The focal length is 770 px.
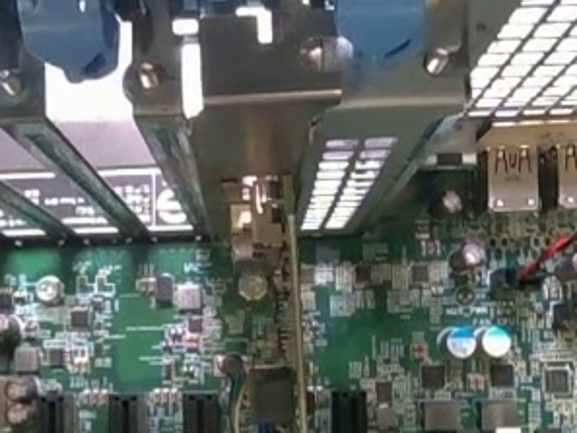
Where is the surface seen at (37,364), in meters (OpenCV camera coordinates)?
(-0.072, 0.042, 0.210)

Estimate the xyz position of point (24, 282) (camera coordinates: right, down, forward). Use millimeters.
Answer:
(-77, 19, 215)

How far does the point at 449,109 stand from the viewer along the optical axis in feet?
0.383

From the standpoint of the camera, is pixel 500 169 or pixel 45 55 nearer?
pixel 45 55

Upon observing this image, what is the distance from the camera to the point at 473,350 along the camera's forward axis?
0.209 meters

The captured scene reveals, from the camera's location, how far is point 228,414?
210 millimetres

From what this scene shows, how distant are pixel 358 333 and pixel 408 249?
1.08 inches

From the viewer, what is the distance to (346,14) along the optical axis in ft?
0.336

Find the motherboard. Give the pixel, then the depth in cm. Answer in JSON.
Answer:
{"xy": [521, 412], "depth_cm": 21.3}

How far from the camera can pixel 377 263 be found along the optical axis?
220mm

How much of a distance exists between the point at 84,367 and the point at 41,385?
0.044 ft

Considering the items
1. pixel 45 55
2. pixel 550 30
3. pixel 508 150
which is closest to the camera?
pixel 45 55

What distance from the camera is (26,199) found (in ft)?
0.550

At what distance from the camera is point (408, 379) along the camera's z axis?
0.701ft

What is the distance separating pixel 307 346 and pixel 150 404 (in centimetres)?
4.8

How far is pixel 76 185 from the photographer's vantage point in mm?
155

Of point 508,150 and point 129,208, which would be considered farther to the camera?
point 508,150

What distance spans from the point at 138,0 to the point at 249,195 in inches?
2.30

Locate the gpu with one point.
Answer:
(274,430)
